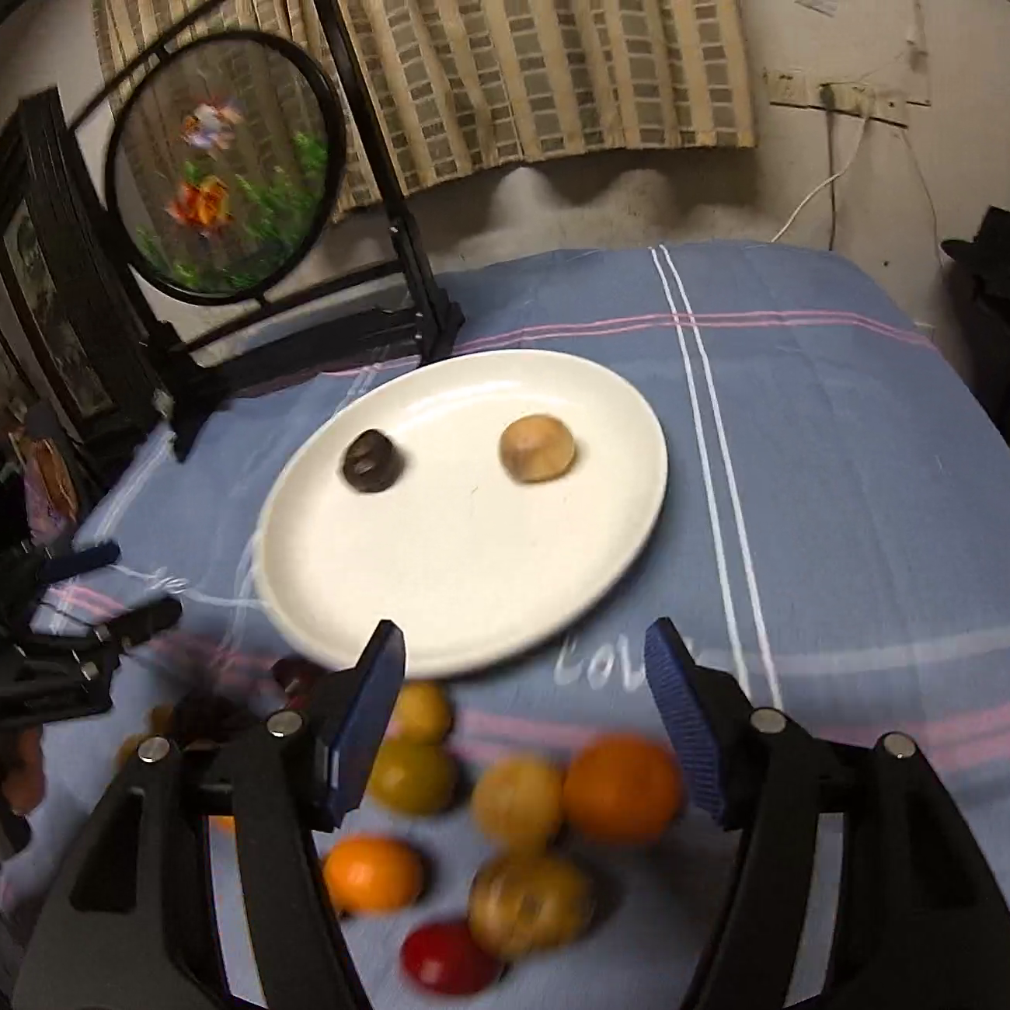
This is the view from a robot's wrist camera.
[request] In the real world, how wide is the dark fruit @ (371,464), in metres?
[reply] 0.041
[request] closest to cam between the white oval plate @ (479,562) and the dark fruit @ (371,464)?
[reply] white oval plate
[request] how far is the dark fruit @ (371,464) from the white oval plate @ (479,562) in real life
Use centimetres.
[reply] 10.8
